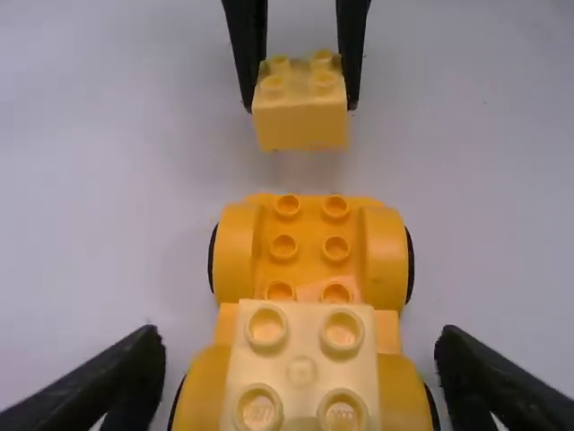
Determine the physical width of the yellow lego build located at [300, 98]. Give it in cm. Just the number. 3.2
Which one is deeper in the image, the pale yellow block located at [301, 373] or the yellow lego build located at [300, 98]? yellow lego build
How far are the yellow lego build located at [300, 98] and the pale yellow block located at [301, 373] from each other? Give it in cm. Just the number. 8.6
